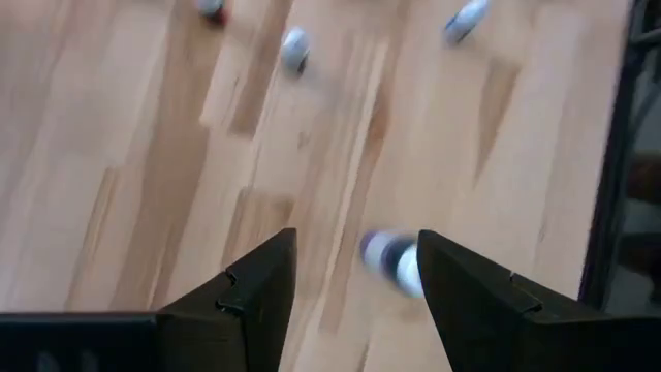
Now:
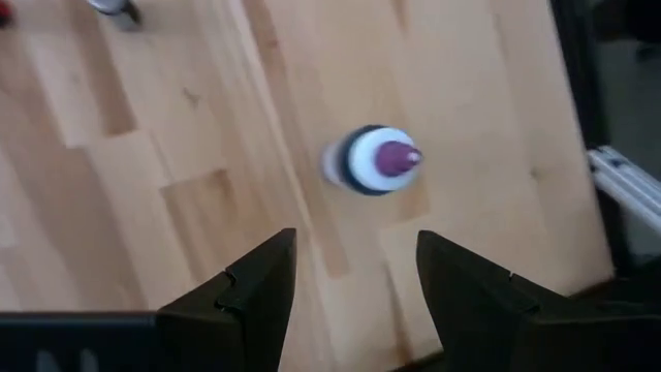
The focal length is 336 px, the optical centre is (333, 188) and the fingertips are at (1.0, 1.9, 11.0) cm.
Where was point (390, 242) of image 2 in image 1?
[379, 331]
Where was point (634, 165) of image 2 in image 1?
out of view
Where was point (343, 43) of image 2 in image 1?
[430, 161]
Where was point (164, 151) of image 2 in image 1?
[260, 164]
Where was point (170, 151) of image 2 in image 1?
[264, 166]
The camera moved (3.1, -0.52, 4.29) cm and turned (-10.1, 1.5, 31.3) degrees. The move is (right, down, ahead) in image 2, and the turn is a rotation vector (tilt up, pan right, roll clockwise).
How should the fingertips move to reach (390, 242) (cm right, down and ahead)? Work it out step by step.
In image 1: (379, 331)
Lens distortion: small
Without the rotation = (379, 331) rotated by (10.1, -1.5, -31.3) degrees = (417, 228)
Parallax in x = 417 - 390 = 27 px
Pixels from centre = 417 - 333 = 84 px
Depth = (focal length × move right - pixels from centre × move ahead) / parallax = (336 × 3.1 - 84 × 4.29) / 27 = (1041.6 - 360.36) / 27 = 681.24 / 27 = 25.2 cm
Right of the camera = (x - centre x) × depth / focal length = (390 - 333) × 25.2 / 336 = 4.3 cm
Down from the camera = (y - centre y) × depth / focal length = (242 - 188) × 25.2 / 336 = 4.0 cm
Offset = (right, down, depth) - fingertips = (4.3, 4.0, 25.2) - (1.0, 1.9, 11.0) = (3.3, 2.1, 14.2) cm
Would the fingertips close on that exact spot? no
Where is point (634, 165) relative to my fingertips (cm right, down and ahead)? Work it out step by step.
In image 1: out of view, so can't triangulate
Depth ≈ 24.8 cm
Right of the camera ≈ 22.6 cm
Down from the camera ≈ -1.7 cm
Offset = (right, down, depth) - fingertips = (22.6, -1.7, 24.8) - (1.0, 1.9, 11.0) = (21.6, -3.6, 13.8) cm
Would the fingertips close on that exact spot? no
